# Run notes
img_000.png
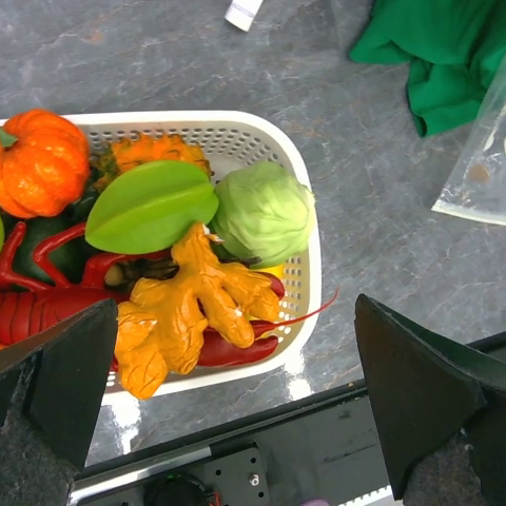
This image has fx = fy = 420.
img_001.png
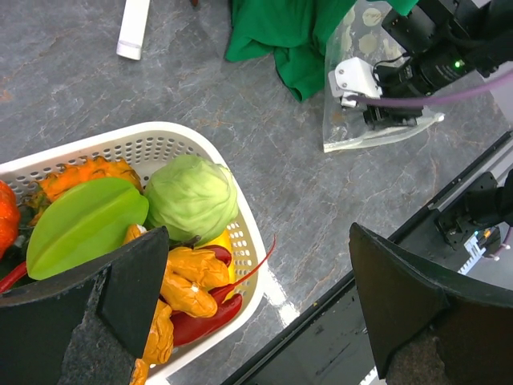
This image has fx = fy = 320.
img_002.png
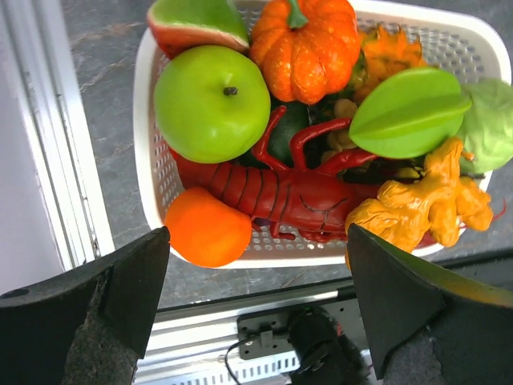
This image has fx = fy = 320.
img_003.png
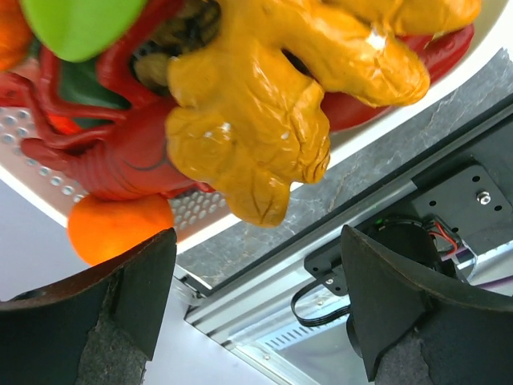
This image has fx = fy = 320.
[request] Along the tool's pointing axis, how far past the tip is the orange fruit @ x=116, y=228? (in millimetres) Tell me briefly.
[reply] Roughly 35 millimeters.
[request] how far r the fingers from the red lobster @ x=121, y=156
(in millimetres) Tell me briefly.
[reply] Estimated at 91 millimeters.
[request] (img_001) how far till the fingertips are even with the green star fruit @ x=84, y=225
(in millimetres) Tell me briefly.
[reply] 49 millimeters from the fingertips.
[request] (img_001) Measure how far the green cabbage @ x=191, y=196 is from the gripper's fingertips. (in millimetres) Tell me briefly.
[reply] Something like 140 millimeters.
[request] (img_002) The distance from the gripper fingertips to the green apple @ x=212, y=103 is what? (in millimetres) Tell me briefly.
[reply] 92 millimeters.
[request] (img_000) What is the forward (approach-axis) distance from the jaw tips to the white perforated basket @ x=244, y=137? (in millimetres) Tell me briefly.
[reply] Approximately 262 millimeters.
